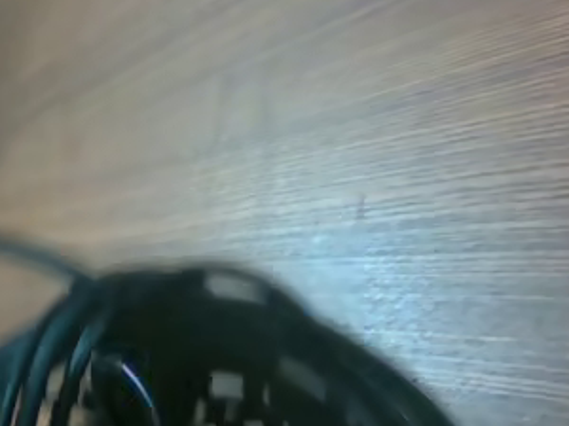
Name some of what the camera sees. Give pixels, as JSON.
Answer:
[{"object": "blurred coil", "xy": [380, 408]}]

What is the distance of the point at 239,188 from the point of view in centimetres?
33.6

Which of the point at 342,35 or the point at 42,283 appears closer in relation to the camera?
the point at 342,35

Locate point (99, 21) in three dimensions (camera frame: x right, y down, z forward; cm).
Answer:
(-15.4, -16.0, 49.8)

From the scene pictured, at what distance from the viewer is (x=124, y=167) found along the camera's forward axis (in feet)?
1.369

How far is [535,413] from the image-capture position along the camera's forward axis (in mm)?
216

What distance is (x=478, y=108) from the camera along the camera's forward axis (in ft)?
0.850

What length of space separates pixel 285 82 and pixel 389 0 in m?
0.065

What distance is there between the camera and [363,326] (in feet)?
0.869

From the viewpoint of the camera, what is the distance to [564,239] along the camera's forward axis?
0.742 feet

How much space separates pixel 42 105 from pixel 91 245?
7.33 inches

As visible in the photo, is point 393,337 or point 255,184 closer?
point 393,337

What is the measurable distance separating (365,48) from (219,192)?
10.8 cm

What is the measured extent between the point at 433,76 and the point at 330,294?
103 millimetres

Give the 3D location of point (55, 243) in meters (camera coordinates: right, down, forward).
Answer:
(-0.176, 0.023, 0.454)

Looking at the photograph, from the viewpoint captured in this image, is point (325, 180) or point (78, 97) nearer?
point (325, 180)

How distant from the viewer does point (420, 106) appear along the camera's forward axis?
277mm

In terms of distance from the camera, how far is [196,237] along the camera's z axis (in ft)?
1.142
